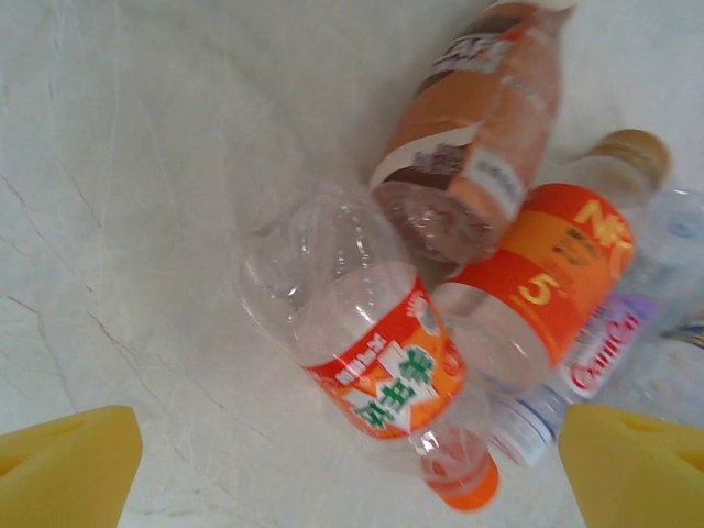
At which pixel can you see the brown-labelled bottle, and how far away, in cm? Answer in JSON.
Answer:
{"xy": [484, 121], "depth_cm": 15.1}

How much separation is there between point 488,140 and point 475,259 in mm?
46

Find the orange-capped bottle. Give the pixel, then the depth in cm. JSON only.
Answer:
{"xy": [374, 363], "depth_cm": 13.9}

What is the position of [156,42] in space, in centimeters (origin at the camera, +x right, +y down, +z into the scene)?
(-6.9, -8.2, 15.7)

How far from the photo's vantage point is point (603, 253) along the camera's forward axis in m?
0.178

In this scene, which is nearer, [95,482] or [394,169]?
[95,482]

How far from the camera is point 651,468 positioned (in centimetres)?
6.9

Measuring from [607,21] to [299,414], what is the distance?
0.941 ft

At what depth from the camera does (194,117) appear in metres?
0.164

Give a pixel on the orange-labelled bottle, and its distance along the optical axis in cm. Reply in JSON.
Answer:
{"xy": [550, 275], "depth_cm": 16.7}

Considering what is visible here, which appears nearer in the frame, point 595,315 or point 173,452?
point 173,452

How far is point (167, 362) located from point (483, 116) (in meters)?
0.148

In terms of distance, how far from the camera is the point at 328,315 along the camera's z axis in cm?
13.6

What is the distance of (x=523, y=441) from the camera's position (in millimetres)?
194

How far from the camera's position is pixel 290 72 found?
0.179 meters

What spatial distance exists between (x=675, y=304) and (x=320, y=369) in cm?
26.7

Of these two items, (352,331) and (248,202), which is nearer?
(352,331)

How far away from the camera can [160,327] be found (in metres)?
0.163

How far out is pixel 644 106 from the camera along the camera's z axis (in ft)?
0.913

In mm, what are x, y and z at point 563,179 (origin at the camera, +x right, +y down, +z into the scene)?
(117, -46, 230)
